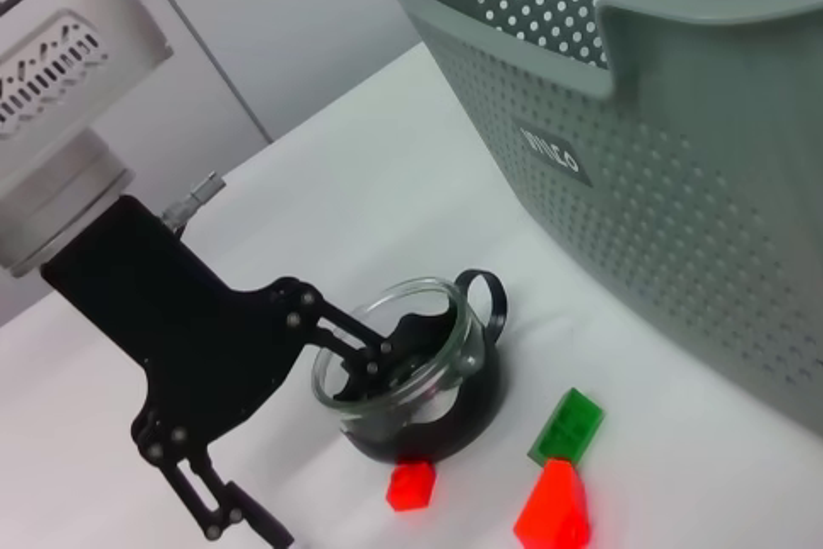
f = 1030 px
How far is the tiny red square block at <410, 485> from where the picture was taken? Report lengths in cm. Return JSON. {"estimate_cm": 42.2}
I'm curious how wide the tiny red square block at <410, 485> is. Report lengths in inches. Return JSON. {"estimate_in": 0.7}
